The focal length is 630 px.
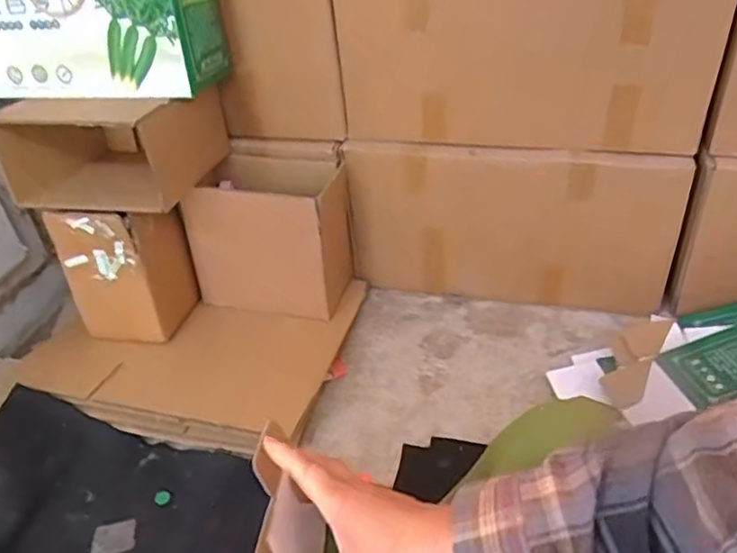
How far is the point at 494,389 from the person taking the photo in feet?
3.50

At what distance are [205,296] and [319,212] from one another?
1.067ft

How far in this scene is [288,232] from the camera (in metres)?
1.09

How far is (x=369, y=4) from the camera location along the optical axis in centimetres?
95.0

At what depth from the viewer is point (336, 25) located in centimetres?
100.0

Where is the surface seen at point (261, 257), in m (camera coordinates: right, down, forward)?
(-0.192, -0.035, 1.144)

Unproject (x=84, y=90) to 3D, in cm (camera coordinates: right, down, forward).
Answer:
(-44.4, -29.1, 100.2)

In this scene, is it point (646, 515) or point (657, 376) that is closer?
point (646, 515)

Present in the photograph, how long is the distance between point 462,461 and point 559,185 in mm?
493

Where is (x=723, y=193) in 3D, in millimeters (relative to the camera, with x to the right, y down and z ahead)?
(572, -134, 1001)

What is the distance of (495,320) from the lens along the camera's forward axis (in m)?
1.20

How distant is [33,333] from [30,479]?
1.317 ft

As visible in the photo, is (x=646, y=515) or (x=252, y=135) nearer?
(x=646, y=515)

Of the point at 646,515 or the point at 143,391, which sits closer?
the point at 646,515

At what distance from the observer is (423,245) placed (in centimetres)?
126.3

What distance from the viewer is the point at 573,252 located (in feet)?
4.02

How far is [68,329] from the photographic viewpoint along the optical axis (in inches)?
45.32

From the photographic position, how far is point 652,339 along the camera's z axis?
1.05 metres

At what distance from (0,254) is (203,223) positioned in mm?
356

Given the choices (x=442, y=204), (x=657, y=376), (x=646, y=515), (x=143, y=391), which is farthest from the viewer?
(x=442, y=204)

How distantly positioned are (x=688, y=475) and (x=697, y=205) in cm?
83.8

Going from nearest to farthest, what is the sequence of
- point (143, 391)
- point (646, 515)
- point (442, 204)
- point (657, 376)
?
point (646, 515), point (657, 376), point (143, 391), point (442, 204)

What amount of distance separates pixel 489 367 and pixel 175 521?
1.839 ft
